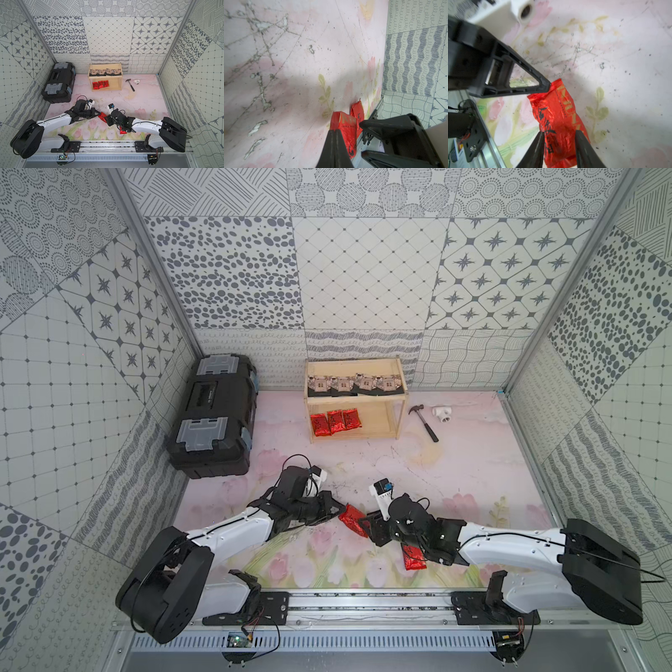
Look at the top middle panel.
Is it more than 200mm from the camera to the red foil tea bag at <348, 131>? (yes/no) no
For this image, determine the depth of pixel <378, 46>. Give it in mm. 455
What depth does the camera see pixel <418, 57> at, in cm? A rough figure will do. 55
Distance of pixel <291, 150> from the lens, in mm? 135
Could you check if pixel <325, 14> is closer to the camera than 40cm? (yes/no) yes
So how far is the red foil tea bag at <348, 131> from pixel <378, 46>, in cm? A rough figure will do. 45
